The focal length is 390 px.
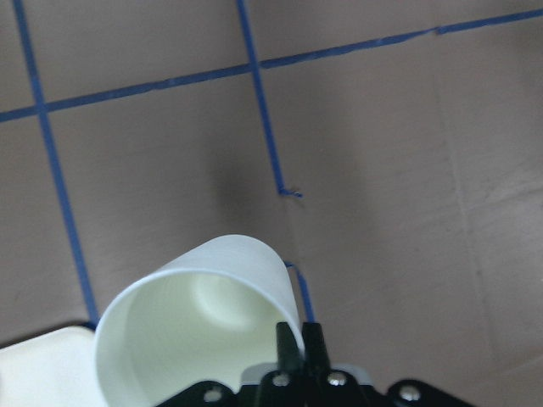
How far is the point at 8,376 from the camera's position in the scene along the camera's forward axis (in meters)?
0.41

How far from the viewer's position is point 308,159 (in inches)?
19.29

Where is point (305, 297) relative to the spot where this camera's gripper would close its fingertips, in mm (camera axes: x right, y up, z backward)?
(25, -59, -328)

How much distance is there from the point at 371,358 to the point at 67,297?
37.4 centimetres

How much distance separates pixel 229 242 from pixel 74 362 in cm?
33.7

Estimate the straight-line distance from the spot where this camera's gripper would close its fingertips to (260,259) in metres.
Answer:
0.05

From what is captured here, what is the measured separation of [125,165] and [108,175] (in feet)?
0.07

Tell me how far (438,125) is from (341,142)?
0.14 m

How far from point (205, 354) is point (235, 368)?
0.055 ft

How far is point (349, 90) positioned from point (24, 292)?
1.454ft

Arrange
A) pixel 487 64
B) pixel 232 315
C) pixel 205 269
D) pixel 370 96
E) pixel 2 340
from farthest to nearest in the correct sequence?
1. pixel 487 64
2. pixel 370 96
3. pixel 2 340
4. pixel 232 315
5. pixel 205 269

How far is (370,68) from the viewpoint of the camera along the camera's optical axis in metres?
0.51

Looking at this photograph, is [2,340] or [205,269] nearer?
[205,269]

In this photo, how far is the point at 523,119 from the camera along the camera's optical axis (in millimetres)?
568

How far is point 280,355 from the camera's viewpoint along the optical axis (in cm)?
13.2

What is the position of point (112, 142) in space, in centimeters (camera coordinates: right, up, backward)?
(-18.1, 6.8, -43.7)

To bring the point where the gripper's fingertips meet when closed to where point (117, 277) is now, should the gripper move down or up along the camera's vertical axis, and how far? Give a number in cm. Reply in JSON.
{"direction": "down", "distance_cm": 2.5}

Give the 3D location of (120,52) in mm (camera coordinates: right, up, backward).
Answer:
(-174, 169, -439)

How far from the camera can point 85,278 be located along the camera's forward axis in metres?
0.43

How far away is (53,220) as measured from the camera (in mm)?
424

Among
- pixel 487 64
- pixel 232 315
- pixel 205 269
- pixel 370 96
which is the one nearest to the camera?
pixel 205 269

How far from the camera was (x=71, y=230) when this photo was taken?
0.43 metres

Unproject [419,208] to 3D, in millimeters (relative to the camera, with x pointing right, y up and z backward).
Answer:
(194, -7, -527)

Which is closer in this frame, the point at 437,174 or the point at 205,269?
the point at 205,269

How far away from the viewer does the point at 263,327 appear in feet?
0.67

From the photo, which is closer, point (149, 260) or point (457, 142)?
point (149, 260)

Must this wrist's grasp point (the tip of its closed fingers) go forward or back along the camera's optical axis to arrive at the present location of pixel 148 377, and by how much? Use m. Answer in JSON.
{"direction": "forward", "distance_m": 0.020}
